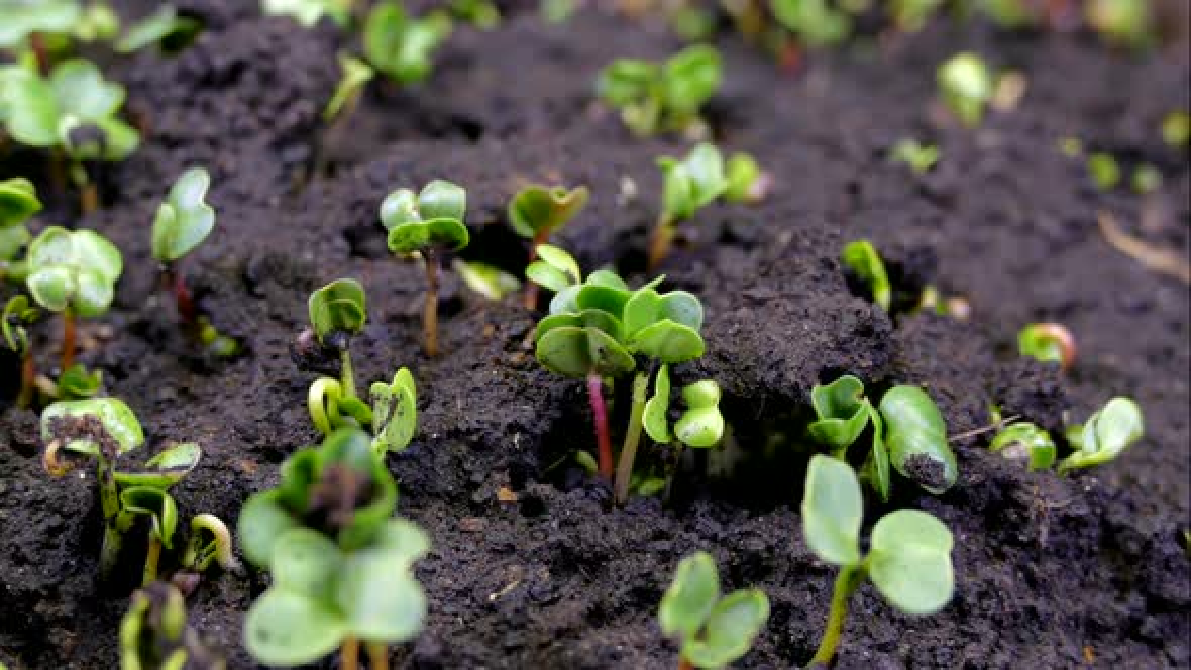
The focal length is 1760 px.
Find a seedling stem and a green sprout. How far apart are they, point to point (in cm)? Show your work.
Seedling stem: at (630, 436), depth ≈ 31.1 cm
Green sprout: at (614, 352), depth ≈ 29.8 cm
Difference in the image plane ≈ 1.5 cm
Depth difference = 31.1 − 29.8 = 1.3 cm
Straight-line distance = √(difference in the image plane² + depth difference²) = √(1.5² + 1.3²) = 2.0 cm
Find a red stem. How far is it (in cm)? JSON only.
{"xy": [600, 424], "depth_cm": 31.6}
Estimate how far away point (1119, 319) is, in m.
0.414
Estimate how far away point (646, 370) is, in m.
0.307
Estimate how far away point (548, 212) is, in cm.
34.3
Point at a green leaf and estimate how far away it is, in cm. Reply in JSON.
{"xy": [832, 511], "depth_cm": 27.0}
